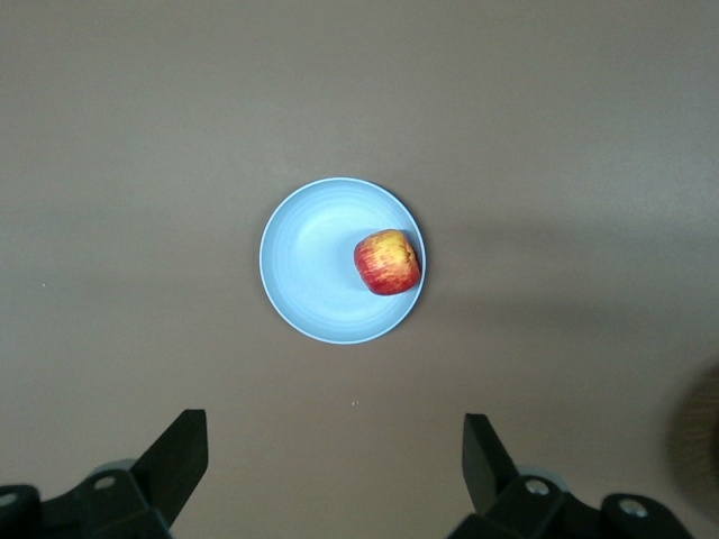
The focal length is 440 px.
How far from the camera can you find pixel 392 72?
50.5 cm

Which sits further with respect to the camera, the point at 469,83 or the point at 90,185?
the point at 90,185

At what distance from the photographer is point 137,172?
0.558 metres

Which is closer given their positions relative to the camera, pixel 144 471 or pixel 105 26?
pixel 144 471

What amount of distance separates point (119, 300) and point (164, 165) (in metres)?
0.194

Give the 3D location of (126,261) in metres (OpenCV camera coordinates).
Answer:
(-0.316, -0.018, 0.578)

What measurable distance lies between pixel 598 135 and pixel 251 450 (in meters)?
0.593

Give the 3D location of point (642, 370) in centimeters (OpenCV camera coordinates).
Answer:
(33.8, 11.6, 52.4)

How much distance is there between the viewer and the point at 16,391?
24.72 inches

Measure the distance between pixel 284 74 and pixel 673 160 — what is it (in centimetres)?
45.8

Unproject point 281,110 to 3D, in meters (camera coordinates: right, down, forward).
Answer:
(-0.099, -0.198, 0.526)

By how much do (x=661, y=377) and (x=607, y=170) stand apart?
0.260 meters

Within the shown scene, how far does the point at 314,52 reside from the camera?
0.511m

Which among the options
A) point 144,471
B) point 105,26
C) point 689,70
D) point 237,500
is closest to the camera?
point 144,471

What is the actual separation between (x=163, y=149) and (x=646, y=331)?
63.6 cm

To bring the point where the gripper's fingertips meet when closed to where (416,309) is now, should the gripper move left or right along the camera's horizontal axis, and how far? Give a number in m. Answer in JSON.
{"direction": "right", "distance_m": 0.077}

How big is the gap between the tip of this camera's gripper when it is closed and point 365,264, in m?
0.314

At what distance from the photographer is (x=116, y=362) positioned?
60.3 cm

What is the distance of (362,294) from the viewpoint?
541 millimetres

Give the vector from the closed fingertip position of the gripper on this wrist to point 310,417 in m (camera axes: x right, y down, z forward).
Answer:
(-0.060, 0.129, 0.418)

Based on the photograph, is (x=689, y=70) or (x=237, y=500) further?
(x=237, y=500)

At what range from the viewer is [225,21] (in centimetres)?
51.8

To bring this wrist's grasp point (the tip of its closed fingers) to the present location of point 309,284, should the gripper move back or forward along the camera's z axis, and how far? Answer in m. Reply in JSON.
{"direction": "forward", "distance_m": 0.382}

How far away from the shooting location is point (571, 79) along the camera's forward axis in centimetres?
48.5

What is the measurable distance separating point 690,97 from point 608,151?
9.9cm

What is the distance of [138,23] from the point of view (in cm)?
53.0

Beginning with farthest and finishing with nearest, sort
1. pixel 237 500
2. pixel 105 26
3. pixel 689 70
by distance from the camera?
pixel 237 500, pixel 105 26, pixel 689 70
